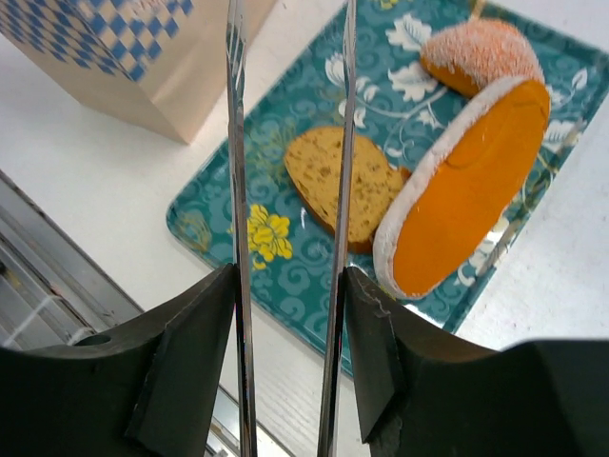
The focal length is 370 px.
Compared with the flat tan slice at pixel [319, 176], the jaws are further to the left in the image.
Best lateral move for the gripper to clear the tray at pixel [285, 276]: right.
In this shot, the vertical image direction of the tray at pixel [285, 276] with respect to the flat tan slice at pixel [319, 176] is down.
